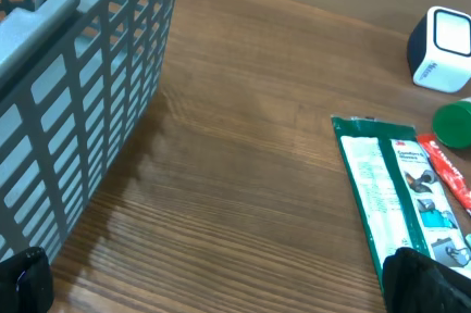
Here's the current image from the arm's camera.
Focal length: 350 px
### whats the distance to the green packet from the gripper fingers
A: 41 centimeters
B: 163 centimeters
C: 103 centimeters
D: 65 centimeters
A

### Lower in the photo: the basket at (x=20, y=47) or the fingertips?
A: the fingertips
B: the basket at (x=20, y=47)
A

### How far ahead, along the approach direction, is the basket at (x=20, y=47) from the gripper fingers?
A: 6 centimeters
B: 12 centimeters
A

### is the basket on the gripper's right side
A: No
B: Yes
A

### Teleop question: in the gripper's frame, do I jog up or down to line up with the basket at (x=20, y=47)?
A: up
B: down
A

